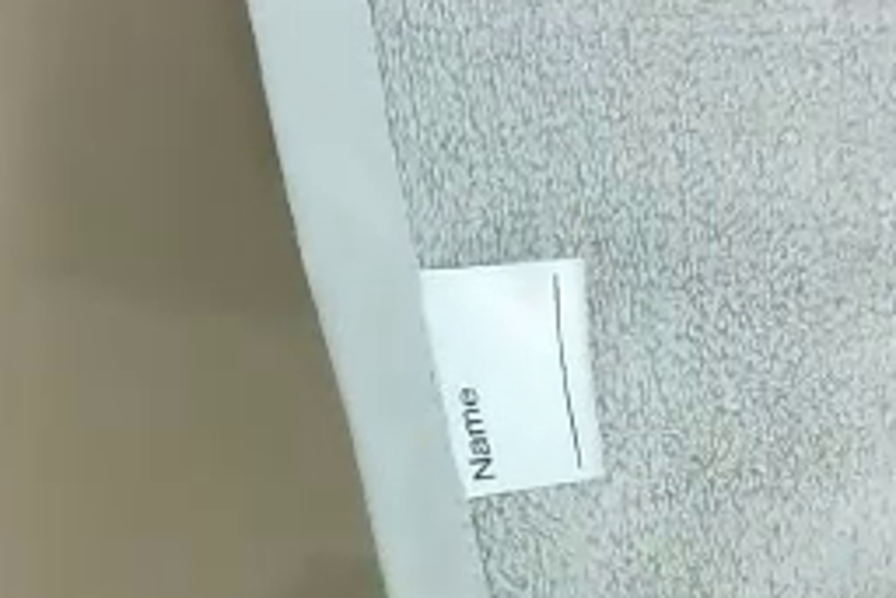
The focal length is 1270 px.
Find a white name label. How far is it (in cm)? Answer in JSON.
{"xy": [505, 372], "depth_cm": 21.4}
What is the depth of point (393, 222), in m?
0.208
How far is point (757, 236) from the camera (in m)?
0.216
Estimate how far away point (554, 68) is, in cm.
20.7
